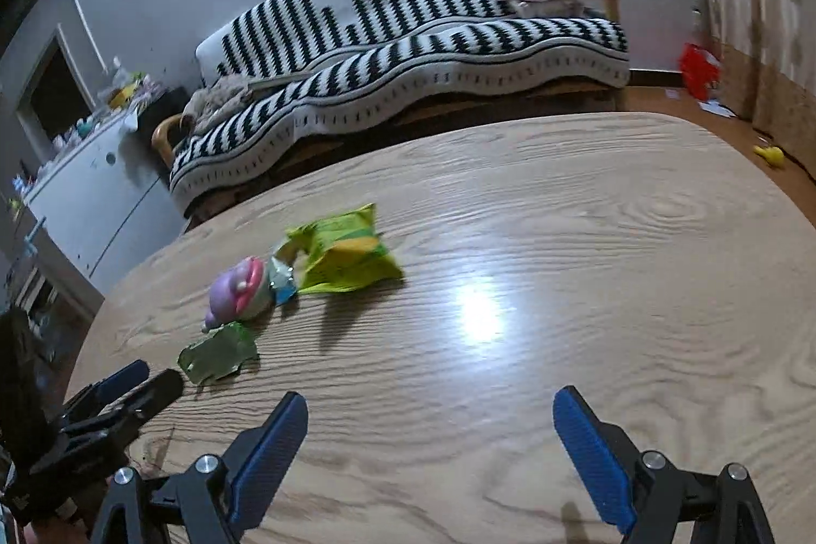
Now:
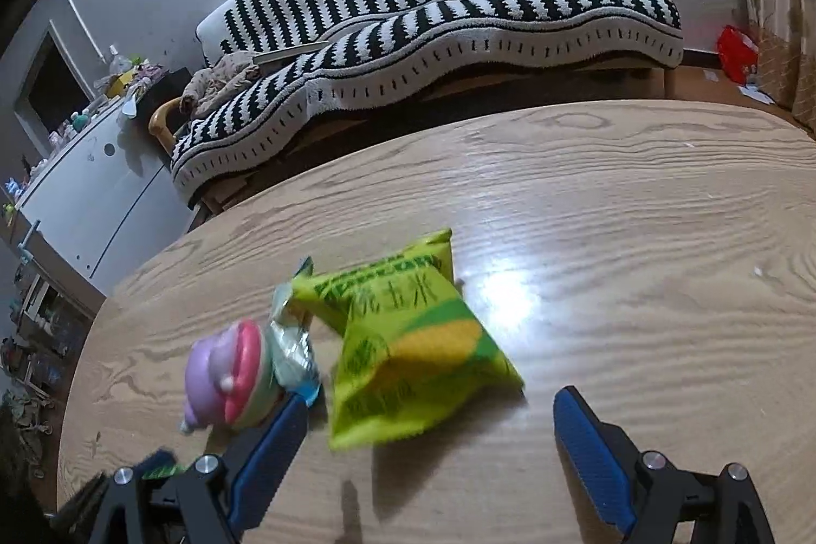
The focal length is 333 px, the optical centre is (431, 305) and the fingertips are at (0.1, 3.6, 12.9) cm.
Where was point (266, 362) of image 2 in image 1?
[266, 278]
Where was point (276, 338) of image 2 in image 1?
[273, 265]
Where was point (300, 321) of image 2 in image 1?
[288, 260]
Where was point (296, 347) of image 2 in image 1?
[285, 269]
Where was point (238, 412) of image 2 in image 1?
[245, 304]
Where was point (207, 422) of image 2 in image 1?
[221, 321]
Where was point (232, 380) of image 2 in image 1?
[245, 283]
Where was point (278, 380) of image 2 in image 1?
[272, 287]
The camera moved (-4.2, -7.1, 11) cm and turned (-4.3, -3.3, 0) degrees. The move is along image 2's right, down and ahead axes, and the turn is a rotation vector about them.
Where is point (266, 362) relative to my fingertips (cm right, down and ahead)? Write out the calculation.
Match in image 1: (266, 278)
Lens distortion: too large to triangulate
Depth ≈ 15.0 cm
Right of the camera ≈ -8.2 cm
Down from the camera ≈ 2.9 cm
Offset = (right, down, depth) − fingertips = (-8.2, 2.9, 15.0) − (0.1, 3.6, 12.9) = (-8.3, -0.7, 2.1) cm
Between the fingers? no
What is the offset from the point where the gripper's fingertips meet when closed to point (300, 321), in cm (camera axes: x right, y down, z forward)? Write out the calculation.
Match in image 1: (288, 260)
Lens distortion: too large to triangulate
Depth ≈ 17.3 cm
Right of the camera ≈ -7.2 cm
Down from the camera ≈ 0.9 cm
Offset = (right, down, depth) − fingertips = (-7.2, 0.9, 17.3) − (0.1, 3.6, 12.9) = (-7.3, -2.7, 4.4) cm
Between the fingers? no
